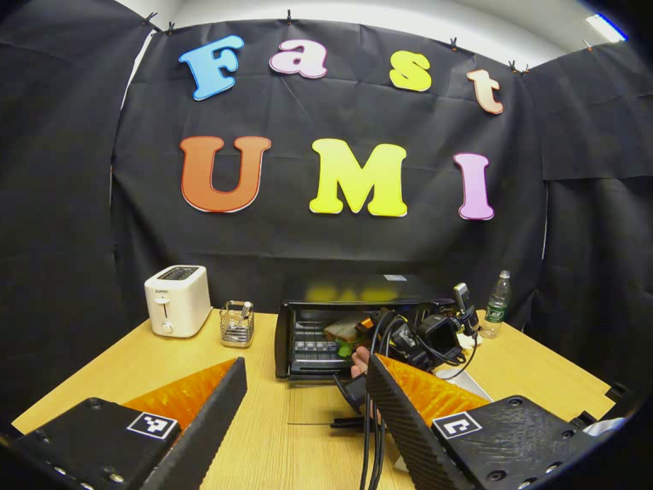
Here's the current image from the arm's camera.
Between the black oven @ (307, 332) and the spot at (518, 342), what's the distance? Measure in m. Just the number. 0.581
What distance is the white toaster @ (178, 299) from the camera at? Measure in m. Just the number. 0.521
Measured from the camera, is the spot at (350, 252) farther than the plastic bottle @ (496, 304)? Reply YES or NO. YES.
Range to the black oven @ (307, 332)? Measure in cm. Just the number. 57.7
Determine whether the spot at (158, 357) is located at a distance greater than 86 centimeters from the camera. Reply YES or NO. NO.
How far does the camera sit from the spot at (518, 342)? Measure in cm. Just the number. 56.6
